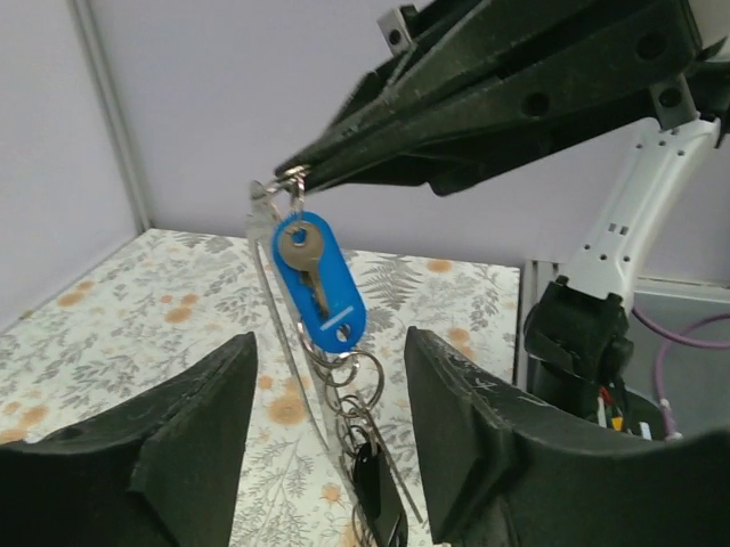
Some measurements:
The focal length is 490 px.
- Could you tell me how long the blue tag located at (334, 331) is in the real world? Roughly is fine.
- 44 mm
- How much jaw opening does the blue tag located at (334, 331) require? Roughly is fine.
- 20 mm
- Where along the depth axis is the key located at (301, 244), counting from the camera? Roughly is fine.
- 147 mm
